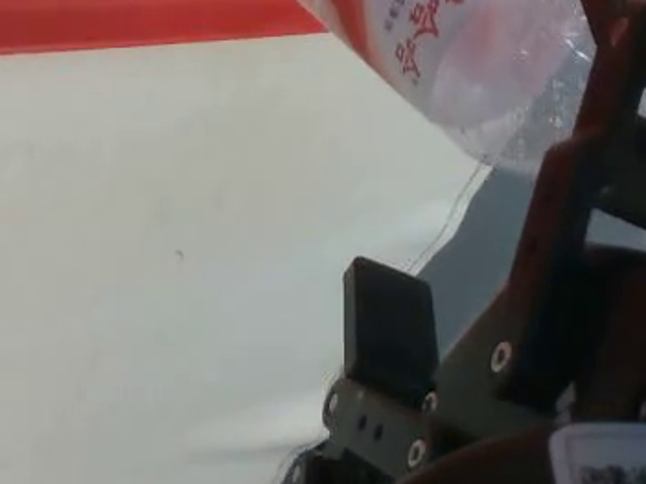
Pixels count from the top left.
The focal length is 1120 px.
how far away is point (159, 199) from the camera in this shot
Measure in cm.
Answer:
54.8 centimetres
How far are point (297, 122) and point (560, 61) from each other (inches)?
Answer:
12.2 inches
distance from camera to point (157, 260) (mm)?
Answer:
587 millimetres
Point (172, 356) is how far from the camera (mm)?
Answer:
674 millimetres
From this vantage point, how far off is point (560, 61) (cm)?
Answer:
28.0 centimetres
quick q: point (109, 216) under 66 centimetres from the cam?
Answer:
yes
